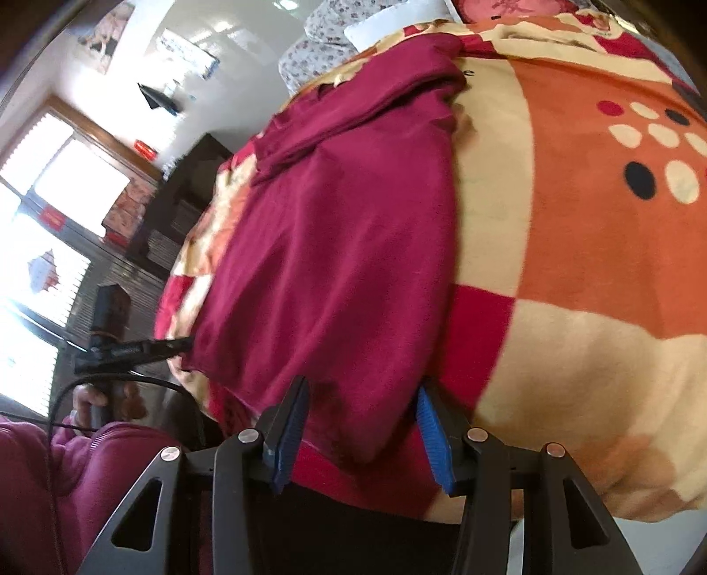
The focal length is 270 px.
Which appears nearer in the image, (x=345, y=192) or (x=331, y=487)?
(x=331, y=487)

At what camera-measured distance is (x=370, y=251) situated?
167mm

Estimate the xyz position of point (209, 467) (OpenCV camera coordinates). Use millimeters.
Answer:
(-42, 44, 62)

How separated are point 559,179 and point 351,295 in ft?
0.519

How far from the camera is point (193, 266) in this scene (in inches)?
18.37

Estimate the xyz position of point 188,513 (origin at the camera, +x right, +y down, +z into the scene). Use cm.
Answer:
(-4.4, 5.3, 4.8)

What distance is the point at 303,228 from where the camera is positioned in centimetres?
22.1

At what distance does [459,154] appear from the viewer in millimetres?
174

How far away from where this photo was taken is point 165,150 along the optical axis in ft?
5.320

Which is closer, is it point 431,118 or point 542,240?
point 542,240

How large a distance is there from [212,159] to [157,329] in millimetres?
1731

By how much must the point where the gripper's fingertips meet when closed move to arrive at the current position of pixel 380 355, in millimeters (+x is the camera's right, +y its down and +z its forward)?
(11, -17, 0)

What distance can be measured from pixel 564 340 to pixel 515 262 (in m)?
0.049

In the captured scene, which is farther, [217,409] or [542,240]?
[217,409]

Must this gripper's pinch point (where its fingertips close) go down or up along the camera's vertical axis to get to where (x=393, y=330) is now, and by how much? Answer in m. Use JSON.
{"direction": "up", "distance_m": 0.028}

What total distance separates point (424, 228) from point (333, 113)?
278mm

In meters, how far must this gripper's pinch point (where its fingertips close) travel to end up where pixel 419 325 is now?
0.043

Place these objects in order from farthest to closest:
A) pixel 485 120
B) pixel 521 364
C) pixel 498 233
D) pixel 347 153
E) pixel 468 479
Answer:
pixel 347 153 > pixel 485 120 > pixel 498 233 > pixel 521 364 > pixel 468 479

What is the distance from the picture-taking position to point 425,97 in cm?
20.5

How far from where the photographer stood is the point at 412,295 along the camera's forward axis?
142 mm

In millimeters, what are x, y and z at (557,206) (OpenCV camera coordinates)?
(121, -65, 121)

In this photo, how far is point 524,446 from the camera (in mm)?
93

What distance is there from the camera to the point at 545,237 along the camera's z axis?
12.0 centimetres

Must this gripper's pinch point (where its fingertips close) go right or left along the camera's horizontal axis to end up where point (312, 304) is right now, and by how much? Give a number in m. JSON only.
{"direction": "left", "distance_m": 0.031}

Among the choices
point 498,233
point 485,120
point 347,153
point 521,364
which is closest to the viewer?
point 521,364

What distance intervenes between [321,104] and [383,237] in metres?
0.346

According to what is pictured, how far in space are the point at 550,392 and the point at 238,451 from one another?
0.122 m
